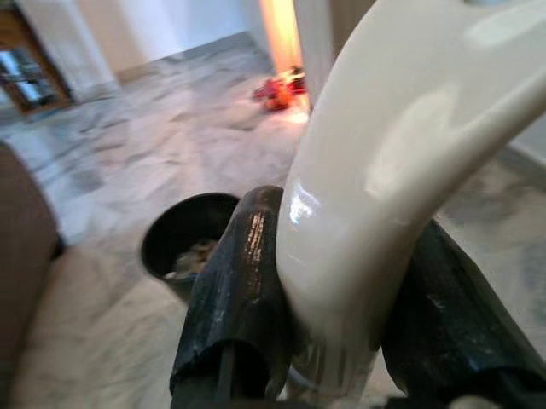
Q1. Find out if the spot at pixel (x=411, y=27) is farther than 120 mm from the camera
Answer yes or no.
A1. No.

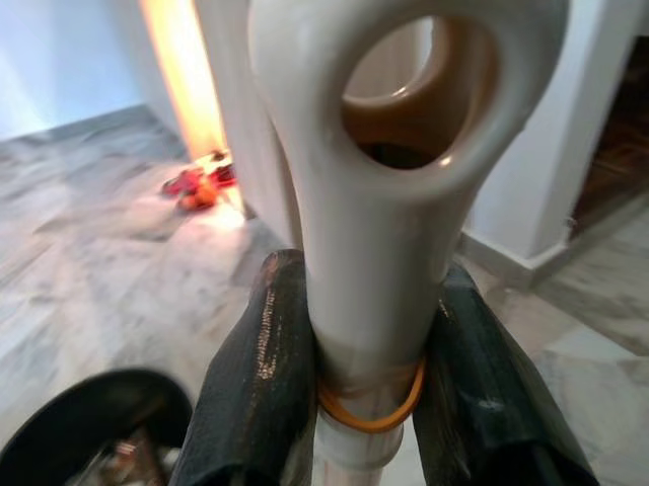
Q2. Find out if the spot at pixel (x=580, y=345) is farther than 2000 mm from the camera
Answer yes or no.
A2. No.

